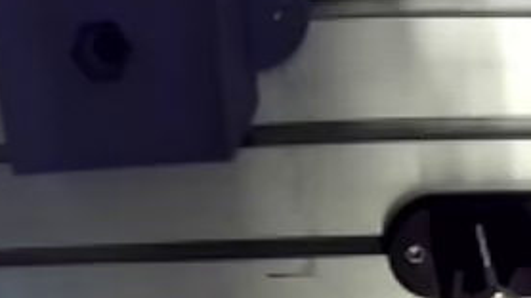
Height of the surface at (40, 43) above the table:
7 cm.
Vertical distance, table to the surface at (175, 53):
7 cm.
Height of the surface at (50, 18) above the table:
7 cm.
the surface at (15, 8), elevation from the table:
7 cm.
